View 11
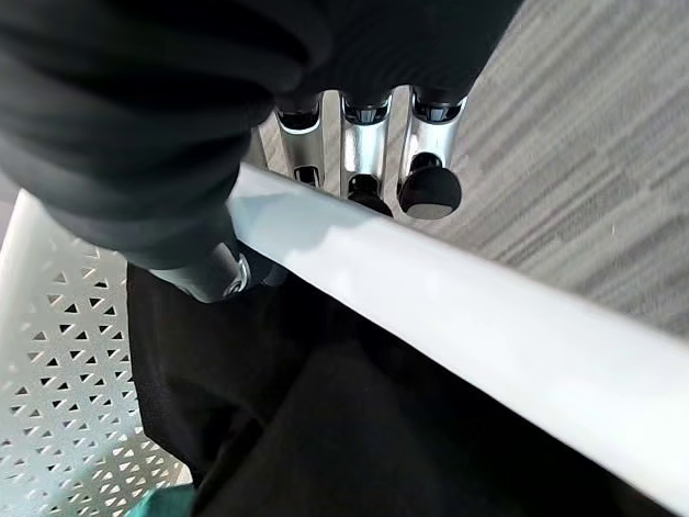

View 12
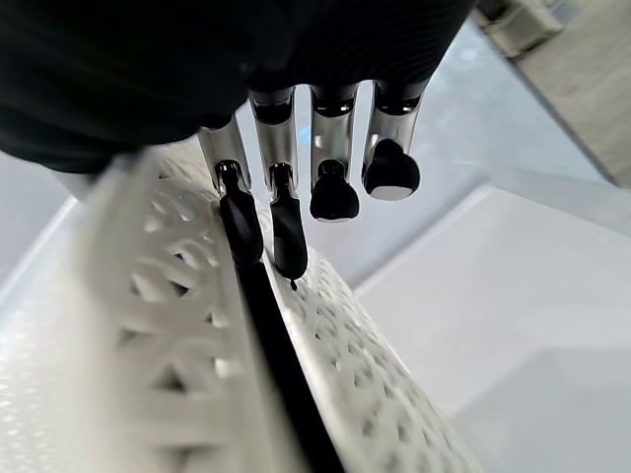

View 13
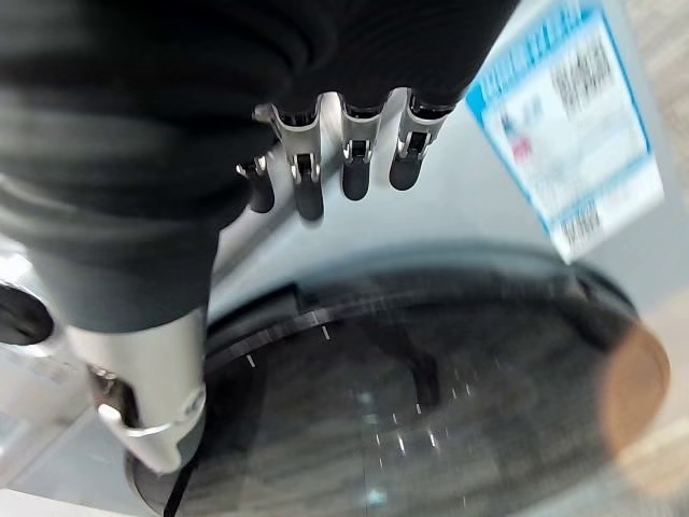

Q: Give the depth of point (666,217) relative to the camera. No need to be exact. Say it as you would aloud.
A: Twenty-one centimetres
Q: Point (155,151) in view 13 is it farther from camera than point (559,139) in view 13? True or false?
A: False
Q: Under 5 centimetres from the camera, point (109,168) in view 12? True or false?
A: False
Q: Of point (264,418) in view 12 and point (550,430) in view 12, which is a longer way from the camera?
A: Point (550,430) in view 12
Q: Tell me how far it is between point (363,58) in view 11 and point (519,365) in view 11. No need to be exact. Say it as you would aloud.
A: Seven centimetres
